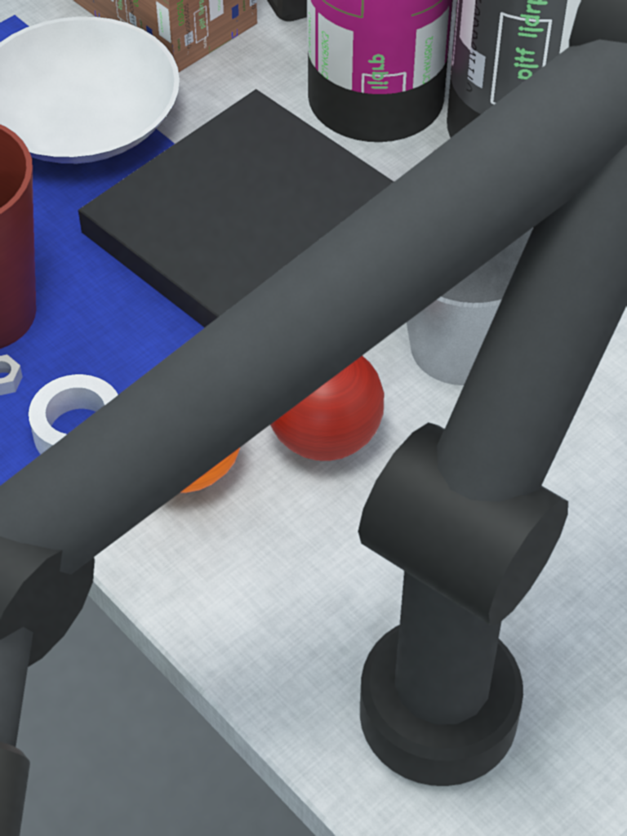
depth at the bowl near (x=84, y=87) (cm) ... 106.2
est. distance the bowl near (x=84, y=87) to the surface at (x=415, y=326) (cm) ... 30.7
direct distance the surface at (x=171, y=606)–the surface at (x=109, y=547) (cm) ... 4.9
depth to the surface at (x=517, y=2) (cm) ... 92.2
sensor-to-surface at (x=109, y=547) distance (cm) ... 85.8
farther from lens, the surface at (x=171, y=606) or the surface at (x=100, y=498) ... surface at (x=171, y=606)
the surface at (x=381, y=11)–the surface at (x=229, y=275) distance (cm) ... 17.8
